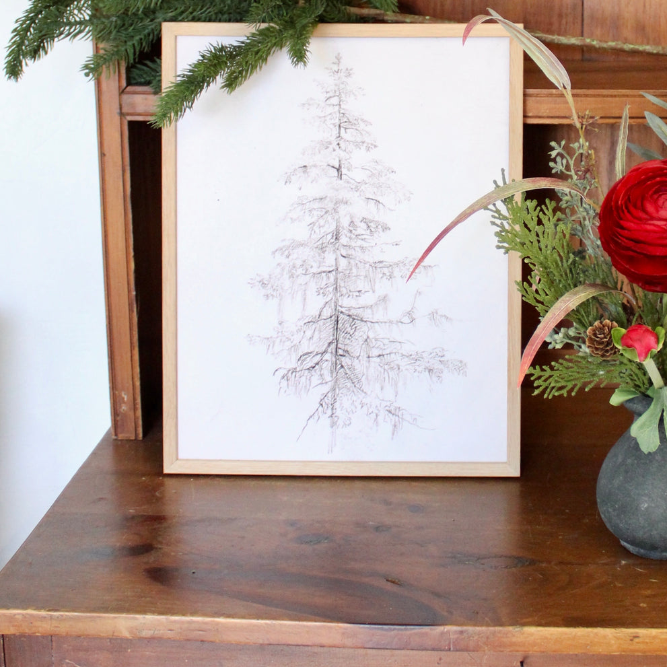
Prompt: The dark gray ceramic vase at x=657, y=497 — depth?
[A] 33 cm
[B] 58 cm
[C] 102 cm
[D] 178 cm
Response: C

Prompt: 50 cm: is the framed pencil drawing at x=343, y=258 farther than that from the camera?
[A] No
[B] Yes
Response: B

Prompt: What's the straight distance from the dark gray ceramic vase at x=657, y=497 over to the framed pencil drawing at x=343, y=258?
[A] 72 cm
[B] 33 cm
[C] 107 cm
[D] 49 cm
Response: B

